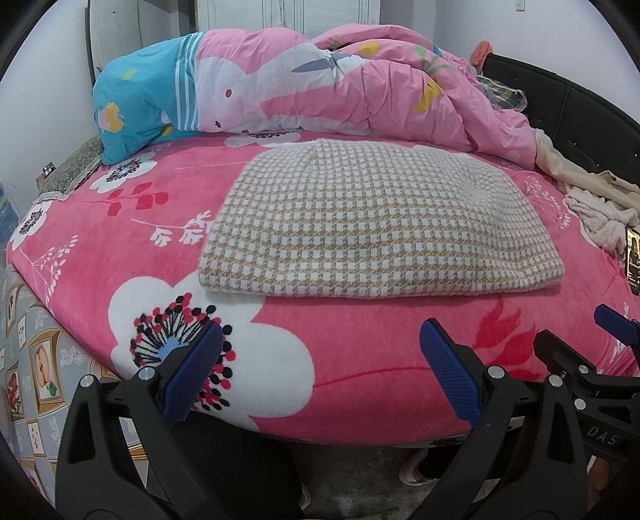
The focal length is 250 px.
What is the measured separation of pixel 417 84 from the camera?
439 millimetres

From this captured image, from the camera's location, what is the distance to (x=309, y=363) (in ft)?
0.65

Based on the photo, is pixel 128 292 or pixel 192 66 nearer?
pixel 128 292

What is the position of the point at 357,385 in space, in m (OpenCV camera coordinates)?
(0.030, 0.112, 0.187)

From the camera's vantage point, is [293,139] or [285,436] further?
[293,139]

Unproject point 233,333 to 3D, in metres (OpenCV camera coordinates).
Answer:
(-0.083, 0.073, 0.212)

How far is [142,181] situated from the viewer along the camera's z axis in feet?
1.38

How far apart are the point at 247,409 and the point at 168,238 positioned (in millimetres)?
244

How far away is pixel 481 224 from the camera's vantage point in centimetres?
24.1

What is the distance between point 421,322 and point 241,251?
19.1 cm

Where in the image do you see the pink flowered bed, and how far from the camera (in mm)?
(360, 360), 198 mm

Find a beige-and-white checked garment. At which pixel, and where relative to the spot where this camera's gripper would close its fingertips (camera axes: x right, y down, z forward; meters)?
(376, 220), offset (0.057, -0.070, 0.118)

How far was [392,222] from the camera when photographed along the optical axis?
0.24 meters

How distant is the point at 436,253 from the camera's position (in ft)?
0.74

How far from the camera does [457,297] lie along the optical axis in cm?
23.7

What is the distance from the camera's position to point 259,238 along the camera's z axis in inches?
9.77

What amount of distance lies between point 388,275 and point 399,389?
0.11 meters

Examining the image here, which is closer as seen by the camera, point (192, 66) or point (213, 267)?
point (213, 267)

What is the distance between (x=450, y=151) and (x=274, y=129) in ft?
1.48
